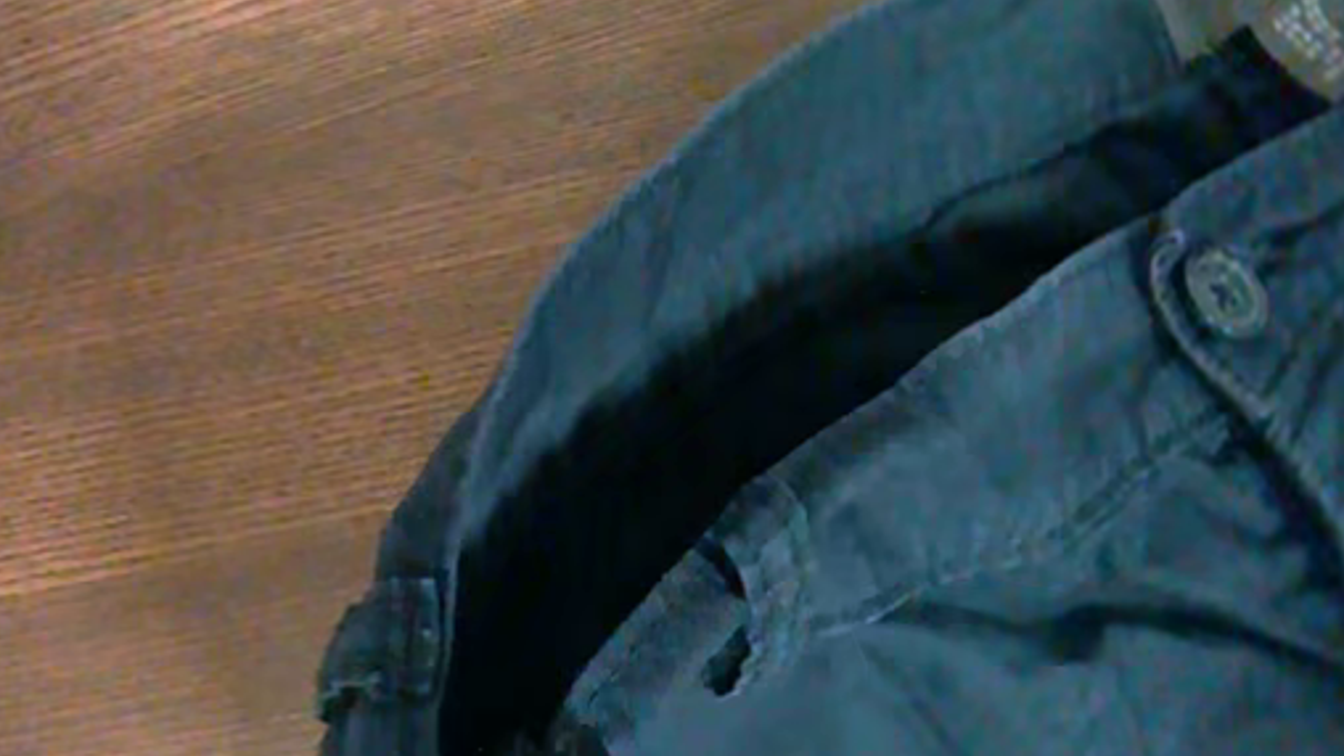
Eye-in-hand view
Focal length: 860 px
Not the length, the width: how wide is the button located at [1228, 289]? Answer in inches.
0.6 in
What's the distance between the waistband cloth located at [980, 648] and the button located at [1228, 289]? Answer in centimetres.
8.9 cm
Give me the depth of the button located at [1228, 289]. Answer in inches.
6.8 in
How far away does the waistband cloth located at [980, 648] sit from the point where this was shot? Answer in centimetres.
18.2 cm
